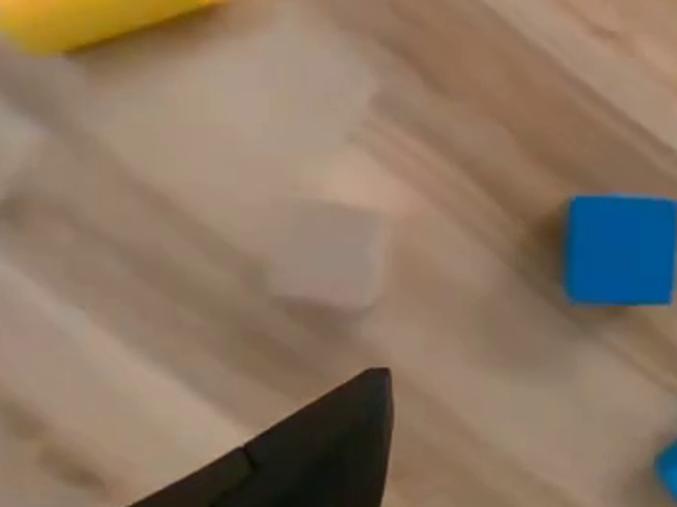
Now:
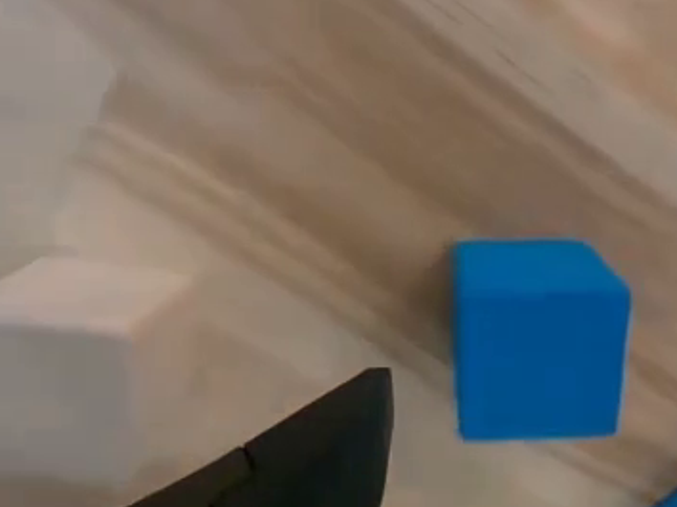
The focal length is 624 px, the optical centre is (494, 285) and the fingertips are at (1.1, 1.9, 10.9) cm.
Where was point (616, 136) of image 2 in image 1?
out of view
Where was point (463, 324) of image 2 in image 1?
[573, 237]
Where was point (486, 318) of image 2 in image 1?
[589, 232]
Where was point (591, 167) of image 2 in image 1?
[662, 155]
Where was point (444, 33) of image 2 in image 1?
[573, 71]
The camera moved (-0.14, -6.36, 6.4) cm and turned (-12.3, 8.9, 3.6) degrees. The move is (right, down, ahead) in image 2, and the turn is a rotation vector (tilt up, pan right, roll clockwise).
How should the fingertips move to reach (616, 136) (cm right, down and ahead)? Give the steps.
Match in image 1: out of view, so can't triangulate
Depth ≈ 12.9 cm
Right of the camera = (x - centre x) · depth / focal length = (616 - 494) · 12.9 / 624 = 2.5 cm
Down from the camera = (y - centre y) · depth / focal length = (136 - 285) · 12.9 / 624 = -3.1 cm
Offset = (right, down, depth) - fingertips = (2.5, -3.1, 12.9) - (1.1, 1.9, 10.9) = (1.4, -5.0, 2.0) cm
If I closed now, would that point be between the fingertips? no
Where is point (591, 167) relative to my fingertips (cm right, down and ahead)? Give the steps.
Match in image 1: (662, 155)
Lens distortion: small
With the camera's turn undone = (662, 155) rotated by (12.3, -8.9, -3.6) degrees = (556, 4)
Shift in y = 4 - 167 = -163 px
Pixels from centre = 4 - 285 = -281 px
Depth = (focal length · move down - pixels from centre · move ahead) / shift = (624 · (-6.36) - (-281) · 6.4) / (-163) = (-3968.64 - (-1798.4)) / (-163) = -2170.24 / (-163) = 13.3 cm
Right of the camera = (x - centre x) · depth / focal length = (591 - 494) · 13.3 / 624 = 2.1 cm
Down from the camera = (y - centre y) · depth / focal length = (167 - 285) · 13.3 / 624 = -2.5 cm
Offset = (right, down, depth) - fingertips = (2.1, -2.5, 13.3) - (1.1, 1.9, 10.9) = (1.0, -4.4, 2.4) cm
If I closed now, would that point be between the fingertips? no
